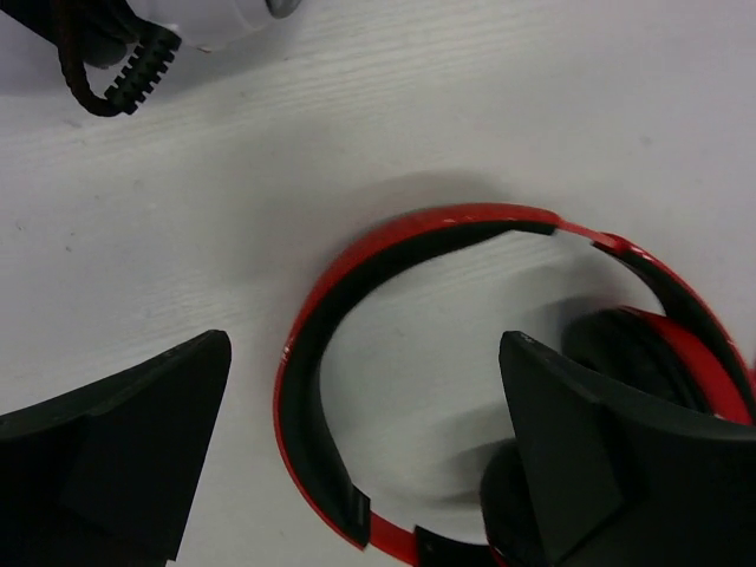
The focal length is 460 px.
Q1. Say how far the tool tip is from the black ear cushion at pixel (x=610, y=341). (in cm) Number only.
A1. 10.8

